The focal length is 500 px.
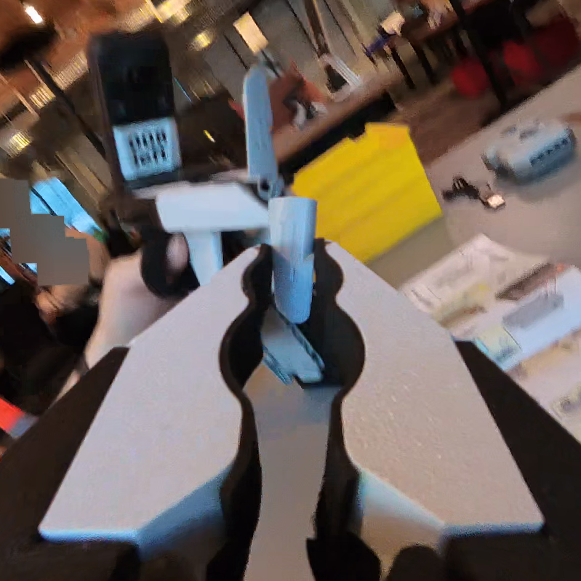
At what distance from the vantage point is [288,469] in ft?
1.10

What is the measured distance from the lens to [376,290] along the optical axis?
11.0 centimetres

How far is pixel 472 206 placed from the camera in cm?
51.3

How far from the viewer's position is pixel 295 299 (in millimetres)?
148

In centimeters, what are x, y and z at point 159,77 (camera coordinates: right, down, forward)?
(-7.6, -12.4, 29.0)

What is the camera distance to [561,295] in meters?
0.29

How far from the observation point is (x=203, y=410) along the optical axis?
8.1 centimetres

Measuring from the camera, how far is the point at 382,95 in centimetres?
181.4

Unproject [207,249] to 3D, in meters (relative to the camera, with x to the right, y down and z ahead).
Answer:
(-0.037, -0.018, 0.226)

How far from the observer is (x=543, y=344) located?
27.7 centimetres

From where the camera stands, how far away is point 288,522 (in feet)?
0.96

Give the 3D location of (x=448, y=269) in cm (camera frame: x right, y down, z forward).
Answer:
(13.9, -1.8, 42.8)
